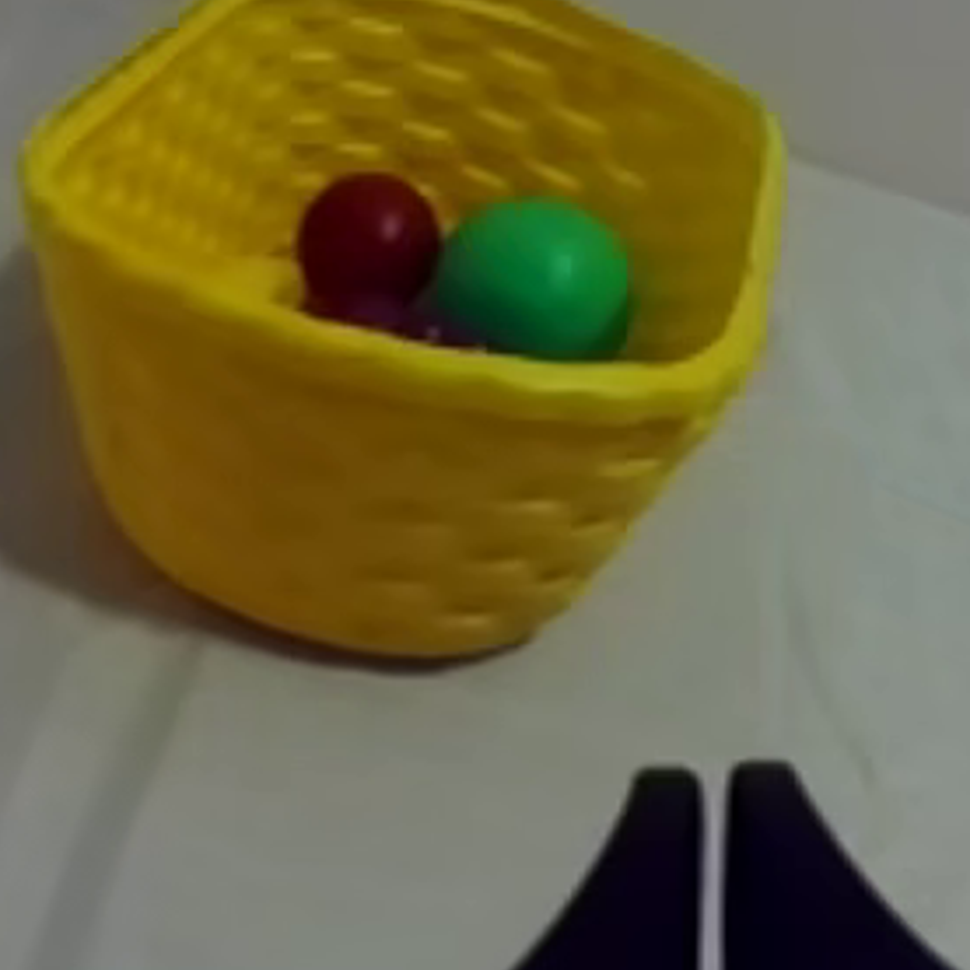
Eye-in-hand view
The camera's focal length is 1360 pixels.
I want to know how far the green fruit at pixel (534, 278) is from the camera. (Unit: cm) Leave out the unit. 41.2
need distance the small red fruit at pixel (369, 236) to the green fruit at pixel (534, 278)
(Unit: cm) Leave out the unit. 5.8
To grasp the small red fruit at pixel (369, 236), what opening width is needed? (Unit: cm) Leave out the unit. 4.6
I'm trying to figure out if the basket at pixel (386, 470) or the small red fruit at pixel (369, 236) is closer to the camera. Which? basket
